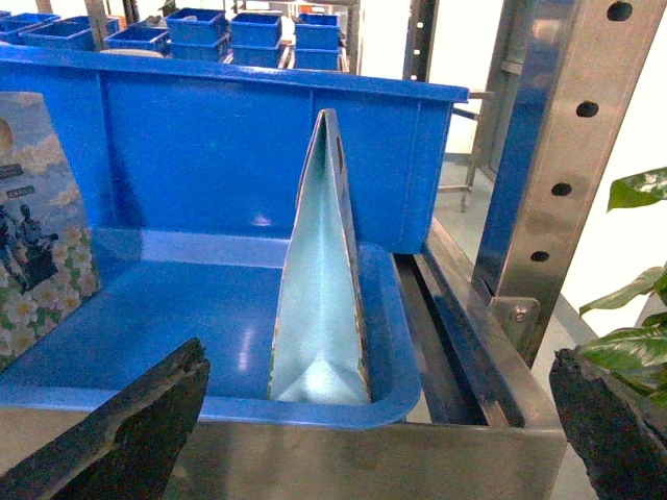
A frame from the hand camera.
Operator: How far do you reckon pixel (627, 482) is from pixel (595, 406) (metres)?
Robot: 0.014 meters
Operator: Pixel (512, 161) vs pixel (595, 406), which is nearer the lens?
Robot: pixel (595, 406)
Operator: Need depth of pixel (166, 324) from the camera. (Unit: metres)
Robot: 0.306 meters
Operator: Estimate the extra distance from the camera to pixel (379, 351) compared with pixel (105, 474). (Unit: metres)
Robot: 0.210 meters
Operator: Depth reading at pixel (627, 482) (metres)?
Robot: 0.077 meters
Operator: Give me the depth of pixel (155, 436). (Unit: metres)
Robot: 0.077 meters
